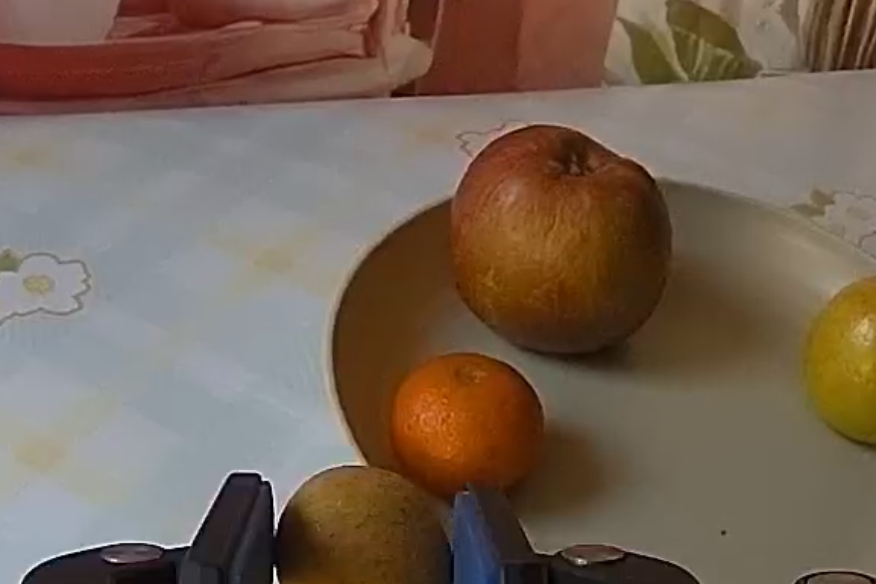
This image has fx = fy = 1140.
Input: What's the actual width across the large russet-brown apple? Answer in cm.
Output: 6.5 cm
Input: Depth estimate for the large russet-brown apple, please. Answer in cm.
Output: 30.0 cm
